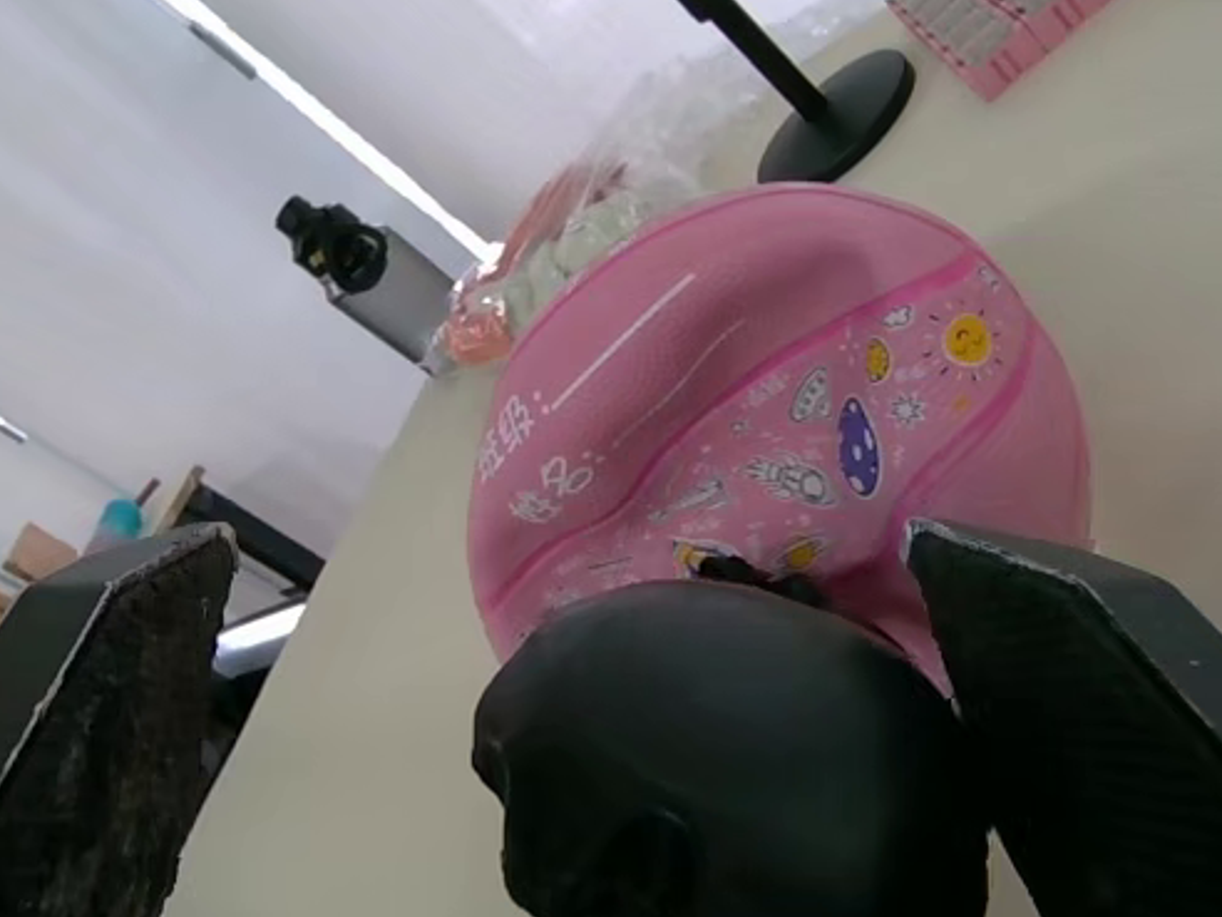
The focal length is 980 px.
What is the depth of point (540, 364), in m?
0.278
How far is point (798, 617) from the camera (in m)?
0.081
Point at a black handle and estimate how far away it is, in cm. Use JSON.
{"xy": [738, 789], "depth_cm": 6.7}
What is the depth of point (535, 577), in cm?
29.6
